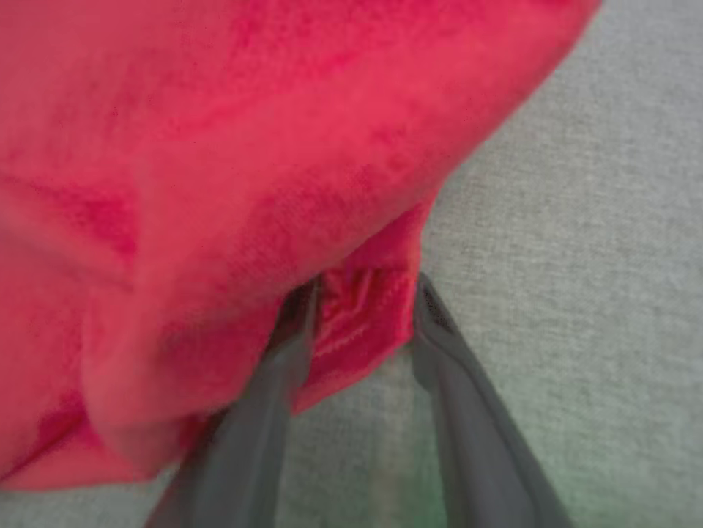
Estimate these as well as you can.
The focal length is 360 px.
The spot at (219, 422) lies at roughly 2.7 inches from the camera.
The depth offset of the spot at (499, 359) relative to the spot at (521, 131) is -0.9 inches.
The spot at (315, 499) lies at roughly 3.1 inches from the camera.
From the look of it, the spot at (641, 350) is 3.4 inches from the camera.
